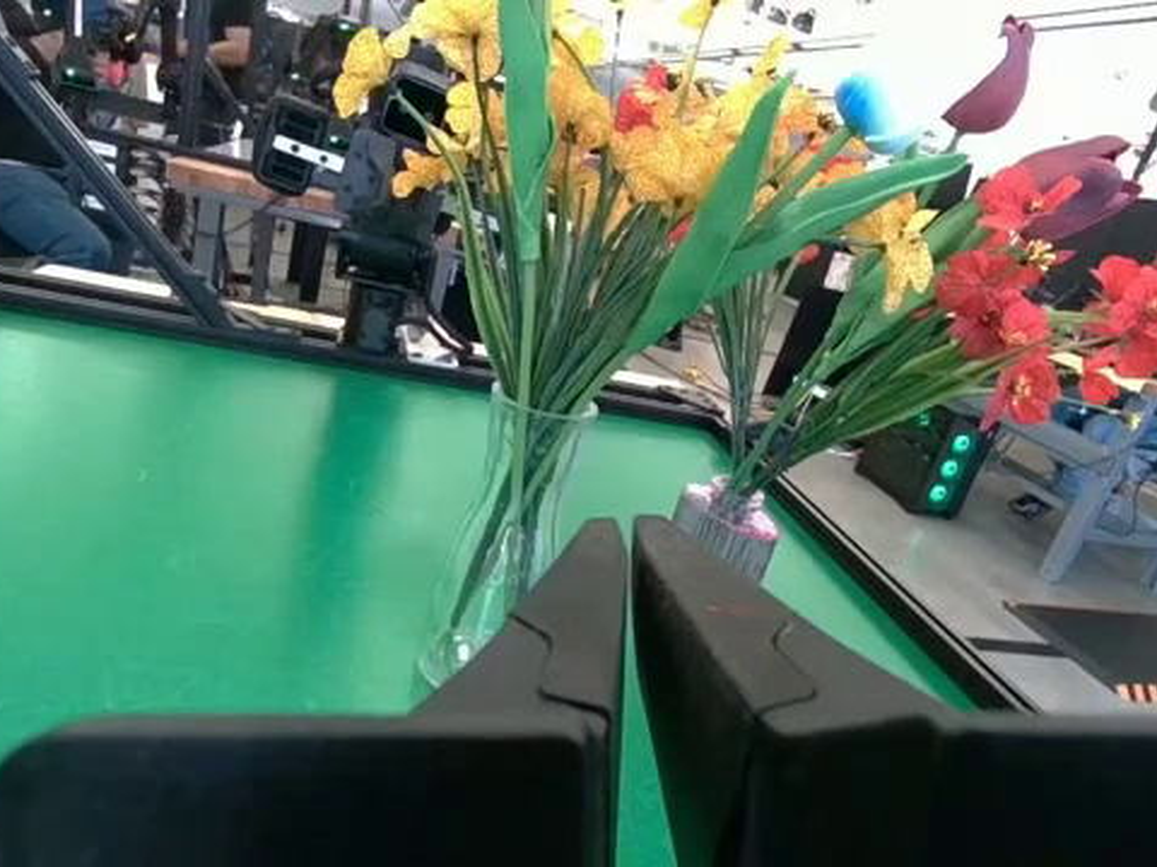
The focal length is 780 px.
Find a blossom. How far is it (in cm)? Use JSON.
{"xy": [1028, 388], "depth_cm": 33.0}
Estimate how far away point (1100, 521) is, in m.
2.976
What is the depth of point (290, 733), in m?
0.034
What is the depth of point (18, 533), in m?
0.386
